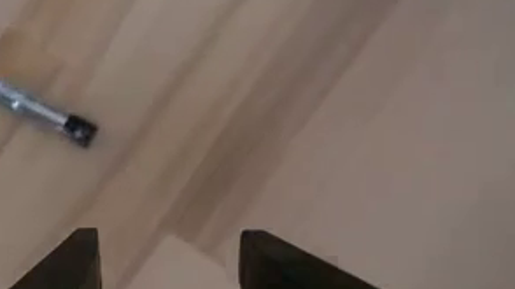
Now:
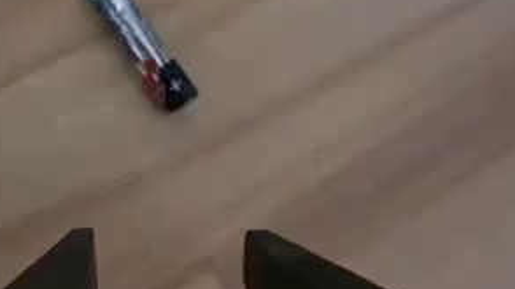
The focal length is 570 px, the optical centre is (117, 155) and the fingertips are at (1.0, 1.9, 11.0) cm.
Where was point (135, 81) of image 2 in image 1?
[58, 136]
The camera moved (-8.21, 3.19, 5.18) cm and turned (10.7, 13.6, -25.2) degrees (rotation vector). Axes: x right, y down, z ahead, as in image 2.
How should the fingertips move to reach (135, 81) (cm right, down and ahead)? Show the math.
Same point in image 1: (58, 136)
Lens distortion: small
Corrected for the turn = (58, 136) rotated by (-10.7, -13.6, 25.2) degrees = (-91, 186)
Parallax in x = -91 − 135 = -226 px
Pixels from centre = -91 − 117 = -208 px
Depth = (focal length × move right − pixels from centre × move ahead) ÷ parallax = (570 × (-8.21) − (-208) × 5.18) ÷ (-226) = (-4679.7 − (-1077.44)) ÷ (-226) = -3602.26 ÷ (-226) = 15.9 cm
Right of the camera = (x − centre x) × depth ÷ focal length = (135 − 117) × 15.9 ÷ 570 = 0.5 cm
Down from the camera = (y − centre y) × depth ÷ focal length = (81 − 155) × 15.9 ÷ 570 = -2.1 cm
From the fingertips = (right, down, depth) − fingertips = (0.5, -2.1, 15.9) − (1.0, 1.9, 11.0) = (-0.5, -4.0, 4.9) cm
Would the fingertips close on that exact spot? no
